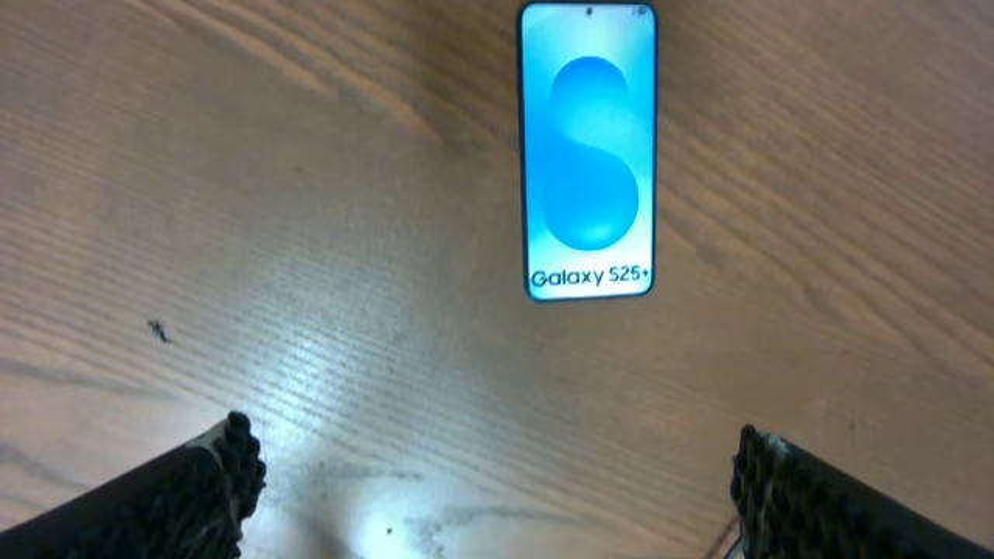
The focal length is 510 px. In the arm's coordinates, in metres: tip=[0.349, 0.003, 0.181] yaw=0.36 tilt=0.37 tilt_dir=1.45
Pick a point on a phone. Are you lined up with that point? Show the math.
Phone: pixel (587, 48)
Where the gripper would land: (438, 296)
Gap right in the image ≈ 0.078 m
Gap up in the image ≈ 0.132 m
Image right, in the arm's axes = (cos(yaw), sin(yaw)) = (cos(0.36), sin(0.36)) = (0.936, 0.352)
Image up, in the arm's axes = (-sin(yaw), cos(yaw)) = (-0.352, 0.936)
Move = gap right * image right + gap up * image up = 0.078 * (0.936, 0.352) + 0.132 * (-0.352, 0.936) = (0.027, 0.151) m
Target = tip + move = (0.349, 0.003) + (0.027, 0.151) = (0.376, 0.154) m
Distance to move = sqrt(0.027^2 + 0.151^2) = 0.153 m
Lined up (within 0.02 m)? 0.153 >= 0.02, so no
